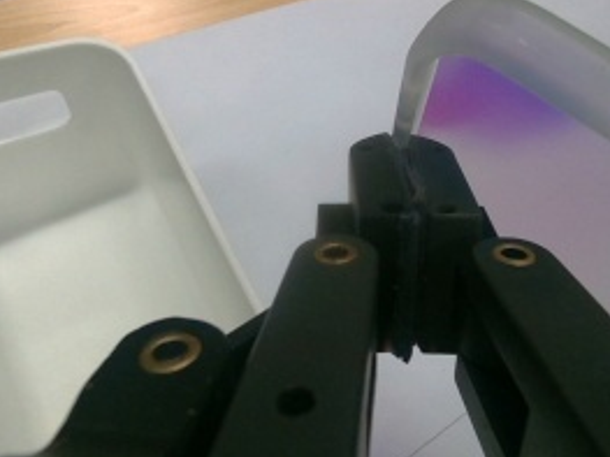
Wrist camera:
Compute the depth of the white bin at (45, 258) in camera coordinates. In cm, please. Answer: About 26.3 cm.
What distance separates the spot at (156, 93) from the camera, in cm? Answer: 32.6 cm or so.
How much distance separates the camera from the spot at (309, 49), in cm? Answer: Approximately 36.0 cm.
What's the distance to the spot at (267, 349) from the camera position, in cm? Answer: Roughly 6.3 cm from the viewpoint.
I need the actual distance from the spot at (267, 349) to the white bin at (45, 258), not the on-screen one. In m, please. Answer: Just about 0.235 m.
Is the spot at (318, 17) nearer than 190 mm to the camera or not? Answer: No
